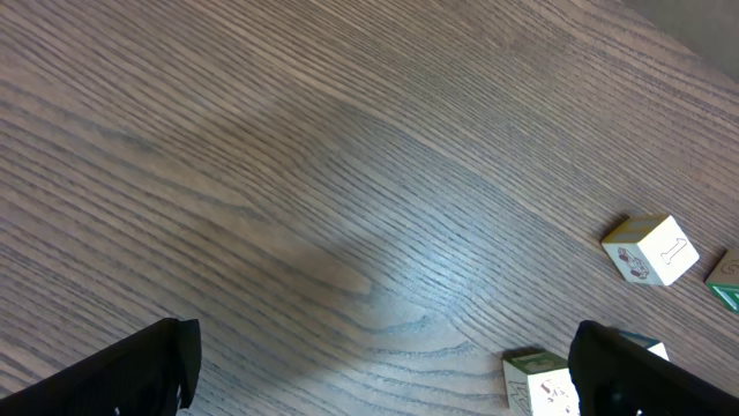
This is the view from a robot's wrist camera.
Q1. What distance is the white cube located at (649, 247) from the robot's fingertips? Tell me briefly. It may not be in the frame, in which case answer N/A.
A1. Around 19.9 cm to the white cube located at (649, 247).

